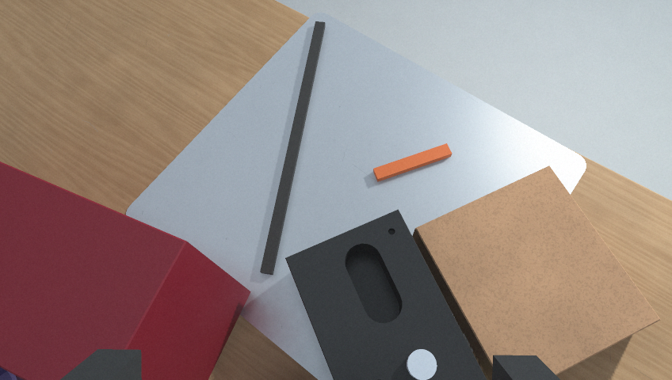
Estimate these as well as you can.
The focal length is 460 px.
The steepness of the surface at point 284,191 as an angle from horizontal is 1 deg.
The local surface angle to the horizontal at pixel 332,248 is 0 deg.
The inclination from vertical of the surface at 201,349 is 0 deg.
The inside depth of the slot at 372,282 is 2.4cm.
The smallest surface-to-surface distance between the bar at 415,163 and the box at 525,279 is 5.0cm.
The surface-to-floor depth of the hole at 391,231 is 0.4cm.
